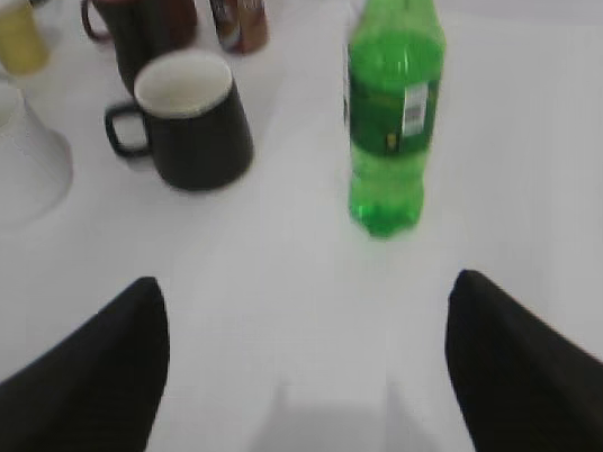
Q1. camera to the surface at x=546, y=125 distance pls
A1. 491 mm

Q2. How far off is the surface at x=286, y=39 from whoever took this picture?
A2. 592 mm

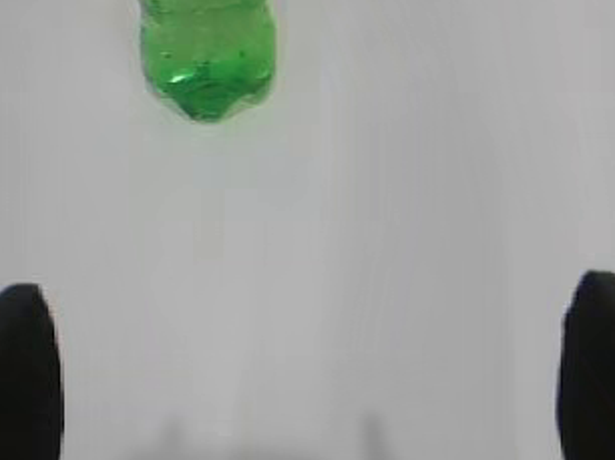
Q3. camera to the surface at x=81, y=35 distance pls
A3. 450 mm

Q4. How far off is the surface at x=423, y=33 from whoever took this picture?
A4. 453 mm

